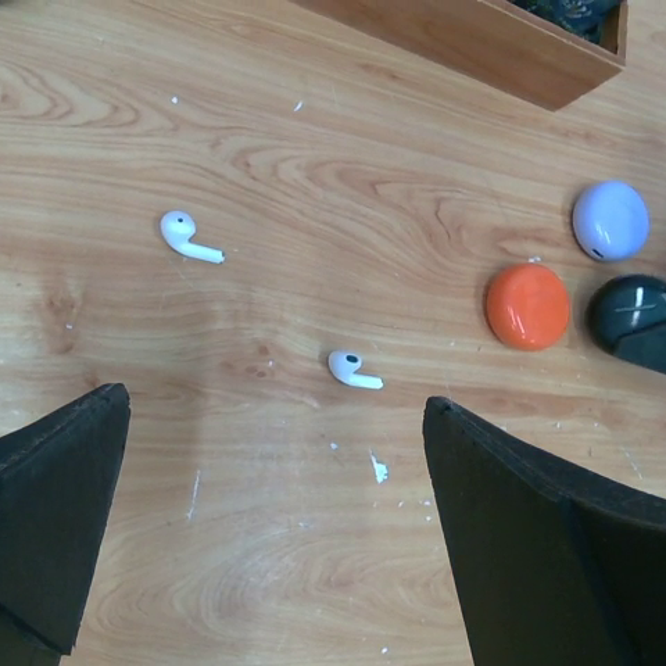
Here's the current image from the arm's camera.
Width across the orange-red puck, please. 0.047 m.
